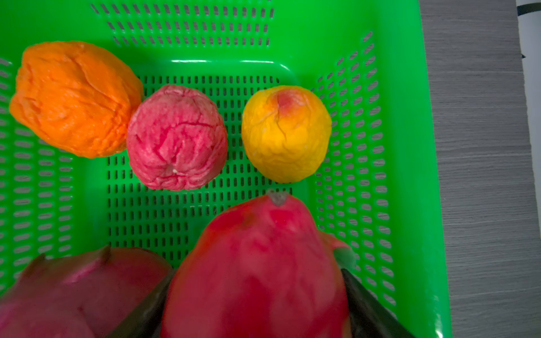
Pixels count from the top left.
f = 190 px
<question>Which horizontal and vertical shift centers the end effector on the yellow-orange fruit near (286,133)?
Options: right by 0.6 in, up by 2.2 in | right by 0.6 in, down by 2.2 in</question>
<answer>right by 0.6 in, up by 2.2 in</answer>
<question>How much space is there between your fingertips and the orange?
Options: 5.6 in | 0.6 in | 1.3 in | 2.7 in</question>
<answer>5.6 in</answer>
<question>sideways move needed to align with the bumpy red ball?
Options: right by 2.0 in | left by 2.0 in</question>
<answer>left by 2.0 in</answer>
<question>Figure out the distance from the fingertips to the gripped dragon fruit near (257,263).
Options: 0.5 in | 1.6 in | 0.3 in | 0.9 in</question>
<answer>1.6 in</answer>
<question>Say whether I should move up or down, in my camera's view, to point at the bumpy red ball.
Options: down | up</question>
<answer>up</answer>
